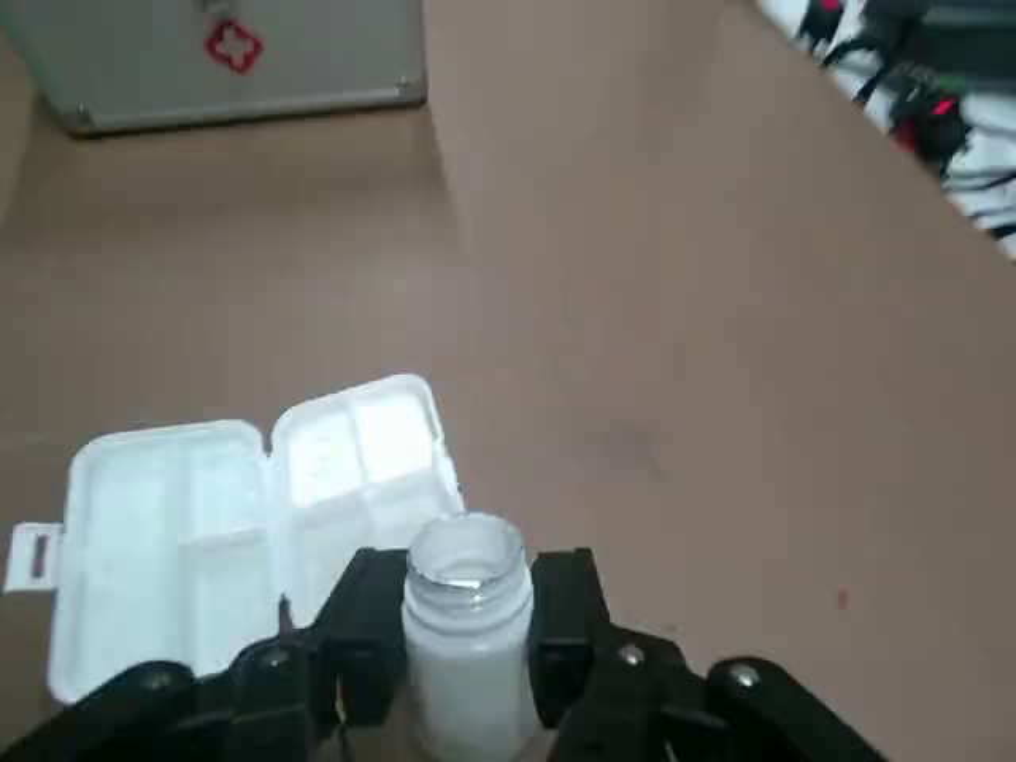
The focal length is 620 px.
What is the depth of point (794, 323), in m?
0.355
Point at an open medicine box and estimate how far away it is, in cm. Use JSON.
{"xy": [240, 510], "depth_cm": 25.9}
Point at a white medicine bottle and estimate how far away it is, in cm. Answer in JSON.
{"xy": [465, 634], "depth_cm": 11.5}
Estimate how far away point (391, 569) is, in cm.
13.5
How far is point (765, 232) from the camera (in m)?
0.398
